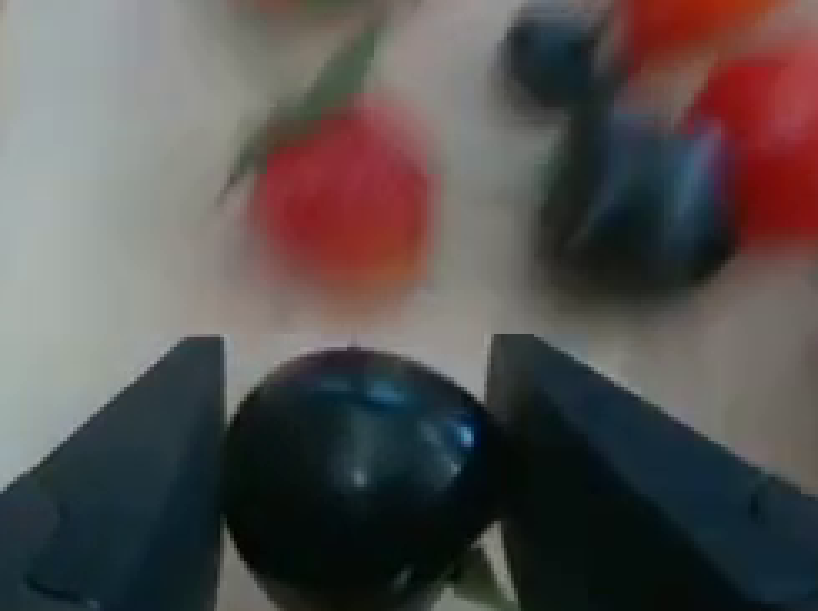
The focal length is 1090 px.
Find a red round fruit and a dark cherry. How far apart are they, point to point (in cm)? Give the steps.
Red round fruit: at (812, 101), depth ≈ 13.3 cm
Dark cherry: at (358, 442), depth ≈ 9.0 cm
Offset across the image ≈ 6.7 cm
Depth offset = 13.3 − 9.0 = 4.3 cm
Straight-line distance = √(offset across the image² + depth offset²) = √(6.7² + 4.3²) = 8.0 cm
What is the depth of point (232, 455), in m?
0.094
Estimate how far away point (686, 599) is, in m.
0.066
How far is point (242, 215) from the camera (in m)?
0.141
